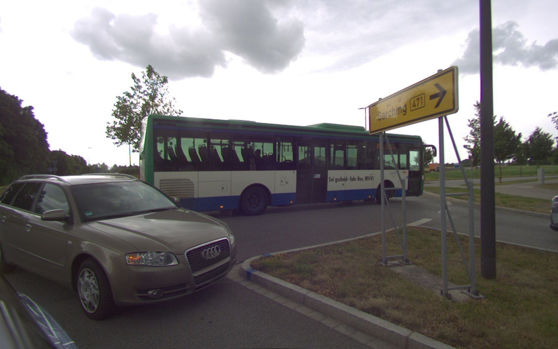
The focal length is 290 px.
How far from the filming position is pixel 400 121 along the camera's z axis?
380 cm

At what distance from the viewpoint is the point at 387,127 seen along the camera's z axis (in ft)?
13.5

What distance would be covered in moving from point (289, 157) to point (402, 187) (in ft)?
19.1

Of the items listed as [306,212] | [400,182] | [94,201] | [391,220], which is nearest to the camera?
[94,201]

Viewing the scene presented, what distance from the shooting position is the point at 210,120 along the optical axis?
27.9ft

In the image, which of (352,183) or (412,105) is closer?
(412,105)

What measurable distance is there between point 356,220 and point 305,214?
189 cm

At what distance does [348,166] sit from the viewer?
1083 centimetres

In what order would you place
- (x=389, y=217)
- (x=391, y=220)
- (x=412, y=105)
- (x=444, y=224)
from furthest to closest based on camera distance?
(x=389, y=217), (x=391, y=220), (x=444, y=224), (x=412, y=105)

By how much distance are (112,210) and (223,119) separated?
16.0 feet

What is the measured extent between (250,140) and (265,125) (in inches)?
28.7

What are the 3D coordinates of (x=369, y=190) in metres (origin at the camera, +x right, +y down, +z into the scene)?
(3.74, 0.67, 11.44)

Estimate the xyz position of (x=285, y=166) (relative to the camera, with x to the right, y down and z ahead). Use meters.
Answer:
(0.37, -0.24, 9.69)

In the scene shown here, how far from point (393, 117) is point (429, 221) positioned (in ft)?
17.5

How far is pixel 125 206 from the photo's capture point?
4808mm

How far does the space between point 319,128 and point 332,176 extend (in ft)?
5.77

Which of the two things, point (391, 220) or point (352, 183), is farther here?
point (352, 183)

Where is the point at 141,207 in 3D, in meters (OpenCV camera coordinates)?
(-1.86, 0.47, 4.05)

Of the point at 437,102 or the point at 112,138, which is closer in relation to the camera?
the point at 437,102

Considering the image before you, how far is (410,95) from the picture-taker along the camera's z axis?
3586 mm

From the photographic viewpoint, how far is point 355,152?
4373 millimetres

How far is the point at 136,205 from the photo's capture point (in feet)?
14.6

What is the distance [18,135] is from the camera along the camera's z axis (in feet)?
141
